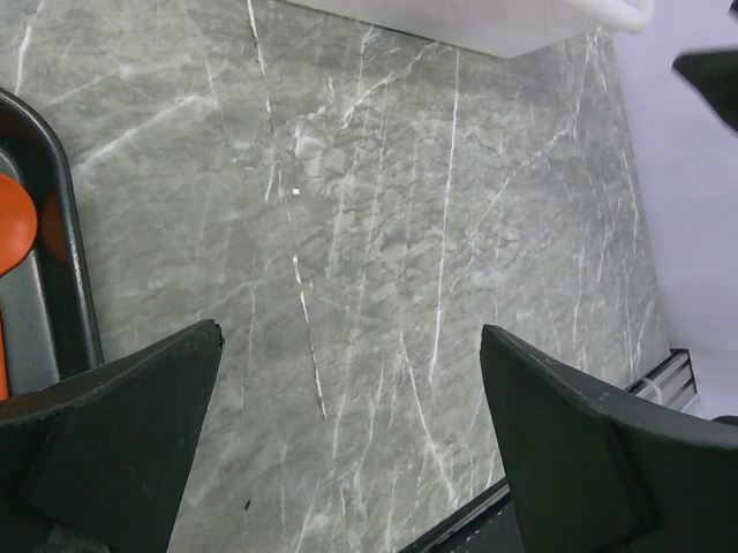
- The black tray near [63, 230] — depth, in cm?
- 19.4 cm
- Which is nearer to the camera, would you say: the spot at [322, 23] or the spot at [506, 495]?
- the spot at [322, 23]
- In this picture, how far from the camera is the spot at [631, 456], in cm?
- 6.4 cm
- What's the distance from my viewpoint to the spot at [401, 181], in cm?
- 35.3 cm
- By what amount is the spot at [707, 142] deeper than the spot at [54, 271], in cm?
- 42.7 cm
- Work out how far the spot at [138, 143] is from the camera's viewpoint. Give it in cm.
- 23.5 cm
- Can you measure the black tray near [63, 230] to the spot at [707, 142], in cm?
- 76.5 cm
